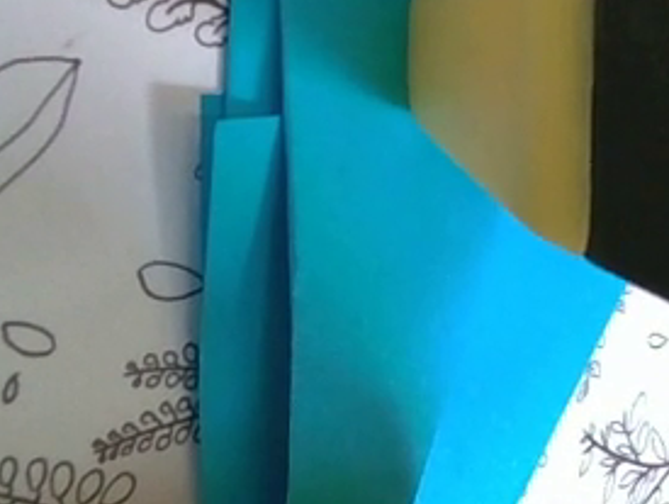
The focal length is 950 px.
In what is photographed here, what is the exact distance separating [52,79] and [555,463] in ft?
0.278

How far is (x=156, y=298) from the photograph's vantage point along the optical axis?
3.35 inches

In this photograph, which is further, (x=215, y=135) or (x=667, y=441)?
(x=667, y=441)

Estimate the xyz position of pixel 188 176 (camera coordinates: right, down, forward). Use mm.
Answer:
(-13, -7, 86)

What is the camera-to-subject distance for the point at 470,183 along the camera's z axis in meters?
0.108

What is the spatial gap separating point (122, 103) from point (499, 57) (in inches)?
1.24

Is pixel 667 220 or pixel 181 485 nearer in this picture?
pixel 667 220

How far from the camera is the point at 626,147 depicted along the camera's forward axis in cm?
6.2

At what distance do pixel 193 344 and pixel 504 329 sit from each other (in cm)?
4.3

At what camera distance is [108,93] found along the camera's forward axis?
8.0 centimetres

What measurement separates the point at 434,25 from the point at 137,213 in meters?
0.032

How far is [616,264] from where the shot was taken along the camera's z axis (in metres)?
0.063

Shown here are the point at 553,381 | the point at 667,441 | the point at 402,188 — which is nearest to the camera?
the point at 402,188

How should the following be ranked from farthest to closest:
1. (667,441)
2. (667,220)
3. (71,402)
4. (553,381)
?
(667,441) → (553,381) → (71,402) → (667,220)

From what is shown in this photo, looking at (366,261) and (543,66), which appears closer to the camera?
(543,66)

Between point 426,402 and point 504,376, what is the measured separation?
14mm

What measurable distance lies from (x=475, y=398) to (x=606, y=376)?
0.031 m

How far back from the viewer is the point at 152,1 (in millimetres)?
82

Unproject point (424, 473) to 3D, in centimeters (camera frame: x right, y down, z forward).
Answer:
(1.0, 2.5, 10.9)

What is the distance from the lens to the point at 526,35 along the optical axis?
6.7 cm

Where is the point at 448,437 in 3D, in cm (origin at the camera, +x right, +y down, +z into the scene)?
(1.4, 2.1, 11.1)

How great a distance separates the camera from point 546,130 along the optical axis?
2.58 inches

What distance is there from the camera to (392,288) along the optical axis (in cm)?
10.2
